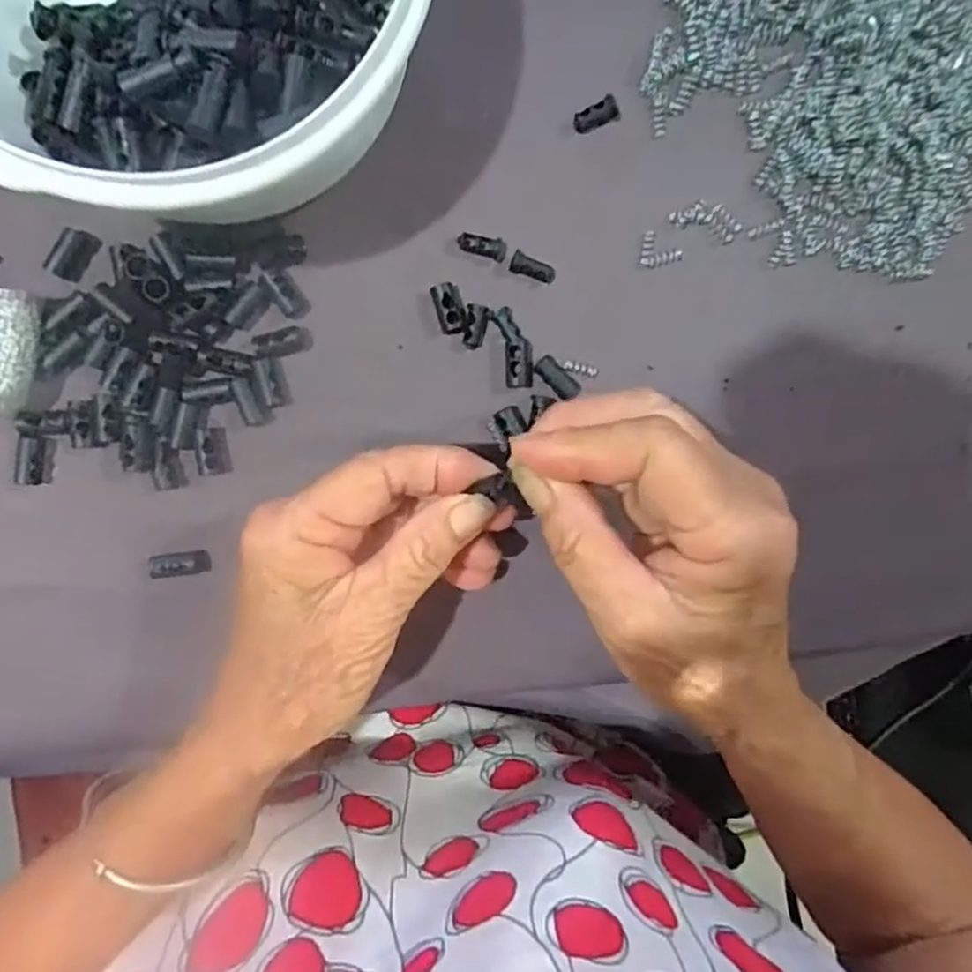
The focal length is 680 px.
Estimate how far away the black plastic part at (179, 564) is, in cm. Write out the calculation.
Endpoints: (148, 568), (211, 560)
Physical size ≈ 2.5 cm
Apparent size = sqrt((211 - 148)^2 + (568 - 560)^2) = 64 px
Depth = focal length * physical size / apparent size = 680 * 2.5 / 64 = 26.6 cm
